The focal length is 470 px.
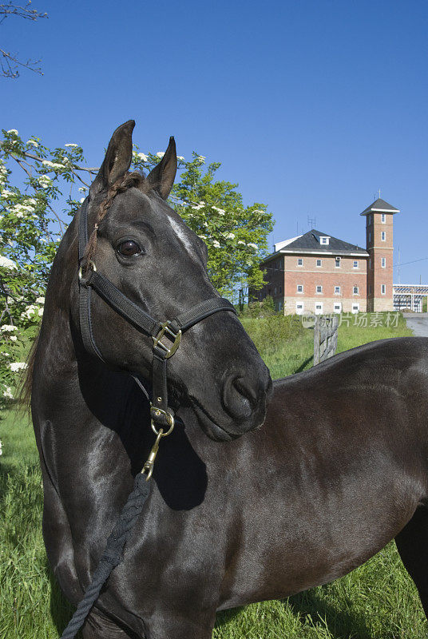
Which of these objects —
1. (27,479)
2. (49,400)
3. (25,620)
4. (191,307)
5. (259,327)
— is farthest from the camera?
(259,327)

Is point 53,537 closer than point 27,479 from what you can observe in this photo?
Yes

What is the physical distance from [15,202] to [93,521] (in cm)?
361

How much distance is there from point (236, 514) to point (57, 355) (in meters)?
1.04

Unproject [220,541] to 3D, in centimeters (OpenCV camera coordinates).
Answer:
(3, 93, 199)

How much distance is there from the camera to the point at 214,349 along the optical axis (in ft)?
5.20

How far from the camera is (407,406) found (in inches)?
103

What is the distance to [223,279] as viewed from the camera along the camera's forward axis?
1465 centimetres

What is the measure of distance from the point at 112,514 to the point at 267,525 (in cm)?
72

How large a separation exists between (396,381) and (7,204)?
3.96m

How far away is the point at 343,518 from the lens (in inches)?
91.5

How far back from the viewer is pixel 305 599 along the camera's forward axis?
3.50 meters

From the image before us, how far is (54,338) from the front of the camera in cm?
198

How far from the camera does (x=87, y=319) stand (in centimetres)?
176

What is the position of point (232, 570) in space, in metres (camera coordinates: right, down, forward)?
(0.08, 1.11, 2.10)

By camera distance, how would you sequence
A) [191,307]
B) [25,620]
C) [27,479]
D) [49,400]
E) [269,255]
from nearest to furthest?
[191,307], [49,400], [25,620], [27,479], [269,255]

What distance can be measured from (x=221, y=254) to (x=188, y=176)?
207cm

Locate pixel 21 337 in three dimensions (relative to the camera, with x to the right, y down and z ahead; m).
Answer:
(-1.71, 0.16, 4.20)

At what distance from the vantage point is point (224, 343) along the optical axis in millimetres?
1582

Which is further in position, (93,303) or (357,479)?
(357,479)

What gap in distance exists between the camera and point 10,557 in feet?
11.6

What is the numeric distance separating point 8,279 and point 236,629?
3068 mm

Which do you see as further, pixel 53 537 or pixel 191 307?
pixel 53 537
